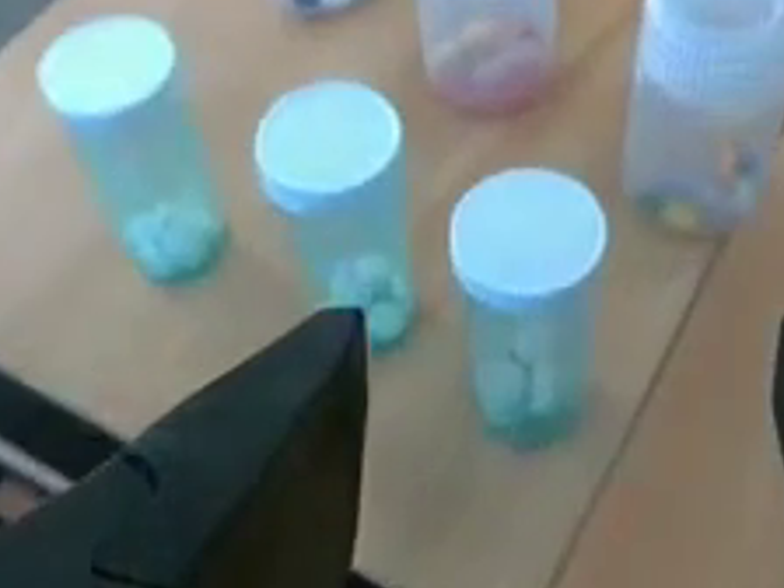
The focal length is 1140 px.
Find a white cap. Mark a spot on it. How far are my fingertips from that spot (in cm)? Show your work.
Where the fingertips would meet: at (596, 368), depth ~ 11.0 cm
White cap: at (526, 215), depth ~ 19.3 cm
Ahead = object depth - fingertip depth = 19.3 - 11.0 = 8.3 cm
Right of the fingertips ~ -0.4 cm
Down from the fingertips ~ -1.1 cm
Distance = sqrt(ahead**2 + right**2 + down**2) = sqrt(8.3**2 + (-0.4)**2 + (-1.1)**2) = 8.4 cm
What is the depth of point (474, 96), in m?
0.28
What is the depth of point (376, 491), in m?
0.23
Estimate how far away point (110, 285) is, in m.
0.26
